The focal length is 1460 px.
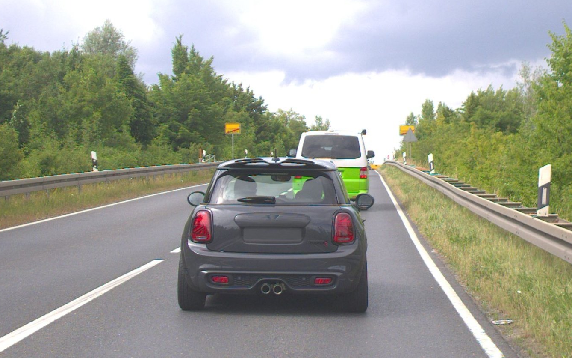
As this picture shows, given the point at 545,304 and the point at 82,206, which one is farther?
the point at 82,206

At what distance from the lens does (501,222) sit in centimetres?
2093

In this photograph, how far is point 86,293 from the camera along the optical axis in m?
15.0

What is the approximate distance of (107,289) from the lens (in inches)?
606

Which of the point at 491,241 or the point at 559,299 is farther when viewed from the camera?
the point at 491,241

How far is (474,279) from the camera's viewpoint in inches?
681

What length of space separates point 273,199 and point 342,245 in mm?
824

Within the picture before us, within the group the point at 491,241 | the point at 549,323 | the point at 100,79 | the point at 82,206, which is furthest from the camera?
the point at 100,79

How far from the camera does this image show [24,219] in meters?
27.6

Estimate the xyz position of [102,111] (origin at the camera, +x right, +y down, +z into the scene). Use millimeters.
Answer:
(-7753, -2821, 61836)

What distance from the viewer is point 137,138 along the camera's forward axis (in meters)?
66.6

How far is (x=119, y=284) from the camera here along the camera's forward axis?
16.1 metres

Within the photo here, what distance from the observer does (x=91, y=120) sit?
62.0m

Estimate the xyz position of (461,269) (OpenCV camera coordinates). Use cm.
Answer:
(228, 116, 1893)

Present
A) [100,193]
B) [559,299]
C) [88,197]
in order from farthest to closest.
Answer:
[100,193] → [88,197] → [559,299]

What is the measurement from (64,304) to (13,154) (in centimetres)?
2490

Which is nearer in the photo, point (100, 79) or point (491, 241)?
point (491, 241)

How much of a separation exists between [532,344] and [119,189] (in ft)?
102

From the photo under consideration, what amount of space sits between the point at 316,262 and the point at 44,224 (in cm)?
1590

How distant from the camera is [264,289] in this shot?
1267cm

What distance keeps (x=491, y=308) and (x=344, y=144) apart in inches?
830

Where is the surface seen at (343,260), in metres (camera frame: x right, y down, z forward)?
(0.50, 0.70, 12.75)

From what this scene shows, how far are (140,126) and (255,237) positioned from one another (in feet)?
180
